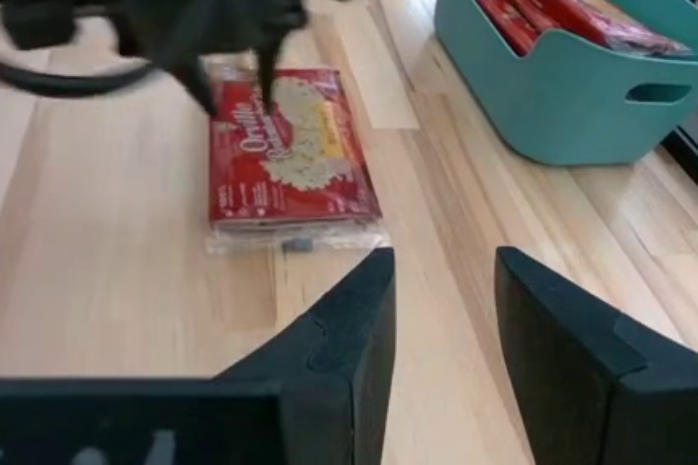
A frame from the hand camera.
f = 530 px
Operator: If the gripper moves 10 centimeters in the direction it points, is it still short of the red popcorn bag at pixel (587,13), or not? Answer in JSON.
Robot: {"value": true}
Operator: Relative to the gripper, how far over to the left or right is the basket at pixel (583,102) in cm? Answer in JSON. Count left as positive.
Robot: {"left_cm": -12.1}
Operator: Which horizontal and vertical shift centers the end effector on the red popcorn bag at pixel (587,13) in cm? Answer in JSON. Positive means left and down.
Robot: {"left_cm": -13.8, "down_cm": -3.0}
